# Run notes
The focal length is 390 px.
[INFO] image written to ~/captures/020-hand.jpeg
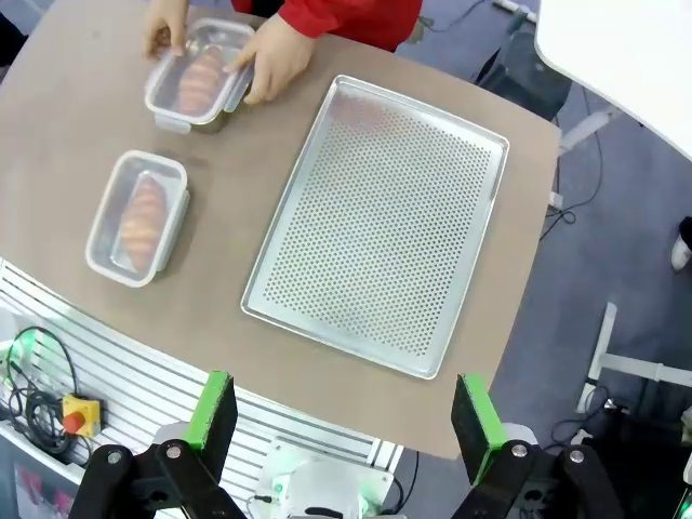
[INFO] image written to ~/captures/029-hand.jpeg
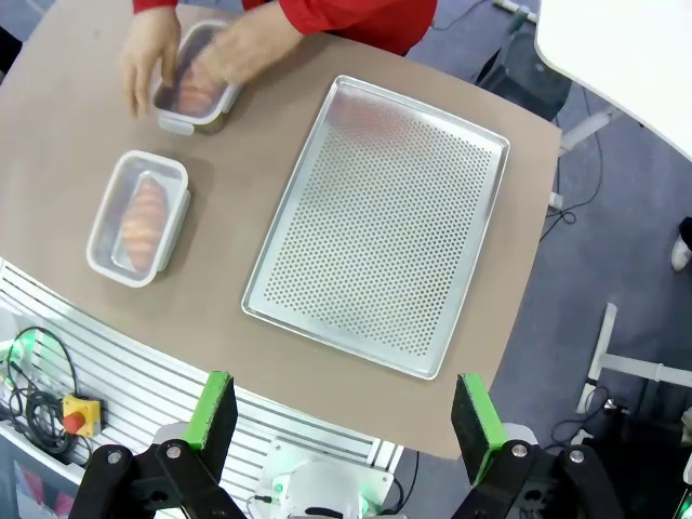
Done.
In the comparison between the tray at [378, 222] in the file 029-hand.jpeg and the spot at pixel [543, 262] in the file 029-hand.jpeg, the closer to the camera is the tray at [378, 222] in the file 029-hand.jpeg.
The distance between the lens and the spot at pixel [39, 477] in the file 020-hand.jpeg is 60 centimeters.
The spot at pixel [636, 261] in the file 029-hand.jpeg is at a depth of 150 centimeters.
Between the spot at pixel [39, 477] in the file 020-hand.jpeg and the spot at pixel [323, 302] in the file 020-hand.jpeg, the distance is 80 centimeters.
